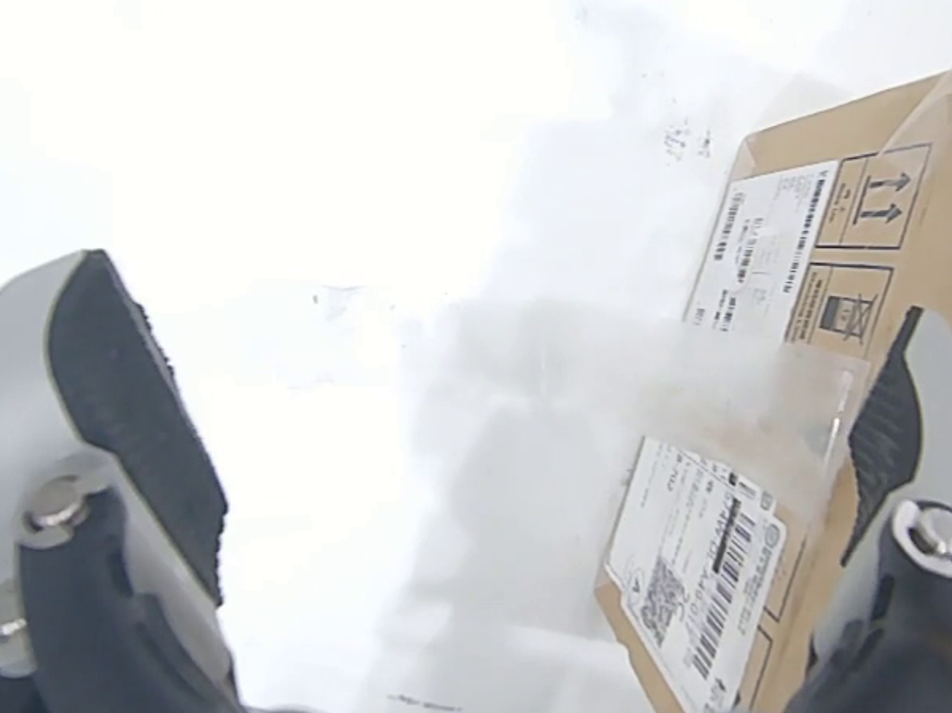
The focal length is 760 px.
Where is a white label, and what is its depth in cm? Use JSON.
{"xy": [694, 549], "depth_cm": 27.6}
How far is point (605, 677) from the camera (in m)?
0.376
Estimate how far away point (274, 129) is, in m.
0.337
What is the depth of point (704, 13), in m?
0.360
